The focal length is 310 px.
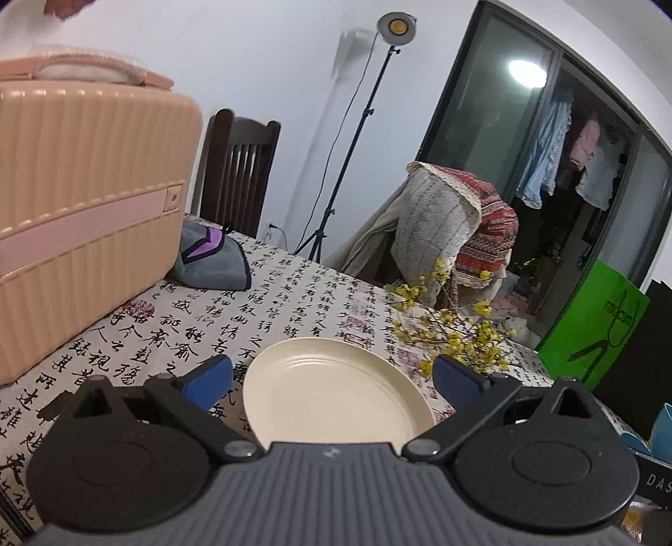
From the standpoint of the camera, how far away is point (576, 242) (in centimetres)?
311.3

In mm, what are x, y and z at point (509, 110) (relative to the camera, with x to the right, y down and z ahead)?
(1167, -1124, 1623)

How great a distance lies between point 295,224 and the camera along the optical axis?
183.8 centimetres

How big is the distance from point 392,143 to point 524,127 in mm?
978

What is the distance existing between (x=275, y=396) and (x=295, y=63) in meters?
1.077

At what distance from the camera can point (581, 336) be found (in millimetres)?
509

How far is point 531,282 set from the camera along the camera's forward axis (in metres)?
3.556

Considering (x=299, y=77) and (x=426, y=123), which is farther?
(x=426, y=123)

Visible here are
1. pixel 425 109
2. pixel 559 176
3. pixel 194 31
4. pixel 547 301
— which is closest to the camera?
pixel 194 31

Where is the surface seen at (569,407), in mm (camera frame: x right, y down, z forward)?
(76, 41, 74)

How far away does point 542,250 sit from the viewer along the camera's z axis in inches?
134.50

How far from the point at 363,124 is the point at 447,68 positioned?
65.8 cm

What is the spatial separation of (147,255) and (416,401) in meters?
0.350

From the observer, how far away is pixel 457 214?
3.132ft

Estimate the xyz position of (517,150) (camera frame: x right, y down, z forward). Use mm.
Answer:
(1220, -858, 1704)

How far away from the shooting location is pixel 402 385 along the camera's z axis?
0.353 meters

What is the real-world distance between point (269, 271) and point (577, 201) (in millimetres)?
4211

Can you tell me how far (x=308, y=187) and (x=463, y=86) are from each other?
1198 millimetres

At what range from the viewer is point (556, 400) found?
0.070m

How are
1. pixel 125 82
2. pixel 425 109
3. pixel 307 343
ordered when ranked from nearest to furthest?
pixel 125 82, pixel 307 343, pixel 425 109

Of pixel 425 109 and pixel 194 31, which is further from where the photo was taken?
pixel 425 109

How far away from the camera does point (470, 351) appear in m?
0.473

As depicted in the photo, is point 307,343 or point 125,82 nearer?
point 125,82
